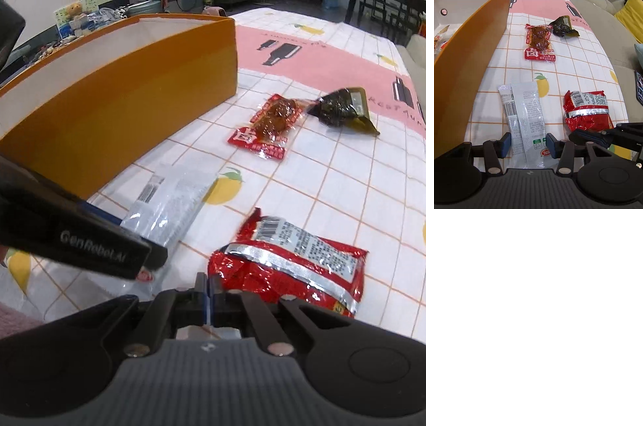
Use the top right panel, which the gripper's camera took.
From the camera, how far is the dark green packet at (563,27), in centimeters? The z-distance from the camera to the dark green packet at (563,27) is 25.6 centimetres.
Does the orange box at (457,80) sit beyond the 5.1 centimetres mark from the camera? Yes
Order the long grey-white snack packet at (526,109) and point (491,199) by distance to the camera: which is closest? Comparing how far the long grey-white snack packet at (526,109) and point (491,199) are from the camera, the nearer is point (491,199).
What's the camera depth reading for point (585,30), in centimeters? Point (585,30) appears at a camera distance of 33.0 centimetres.
